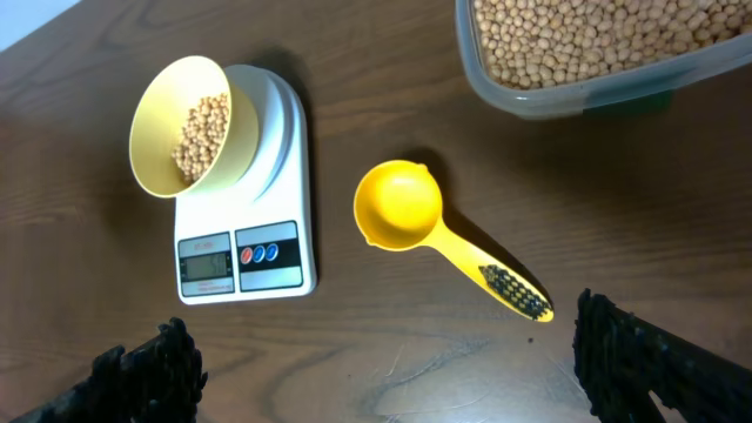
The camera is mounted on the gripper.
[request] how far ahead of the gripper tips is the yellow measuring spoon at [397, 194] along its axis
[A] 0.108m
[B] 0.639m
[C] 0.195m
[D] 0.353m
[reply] [C] 0.195m
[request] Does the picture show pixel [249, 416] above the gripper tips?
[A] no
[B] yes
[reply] [A] no
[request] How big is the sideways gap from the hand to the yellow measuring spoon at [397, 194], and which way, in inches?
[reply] 0.7in to the right.
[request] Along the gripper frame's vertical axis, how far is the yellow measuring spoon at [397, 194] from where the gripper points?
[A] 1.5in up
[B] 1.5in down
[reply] [B] 1.5in down
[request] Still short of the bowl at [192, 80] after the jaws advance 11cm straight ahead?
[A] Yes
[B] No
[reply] [A] Yes
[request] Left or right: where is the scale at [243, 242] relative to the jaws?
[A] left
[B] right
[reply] [A] left
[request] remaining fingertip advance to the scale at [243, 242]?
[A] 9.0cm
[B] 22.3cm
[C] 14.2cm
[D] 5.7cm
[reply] [B] 22.3cm
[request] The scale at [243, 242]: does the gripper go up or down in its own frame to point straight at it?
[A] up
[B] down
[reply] [B] down
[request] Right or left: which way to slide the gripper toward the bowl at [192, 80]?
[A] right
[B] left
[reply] [B] left
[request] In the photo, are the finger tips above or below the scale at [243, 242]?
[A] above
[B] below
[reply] [B] below
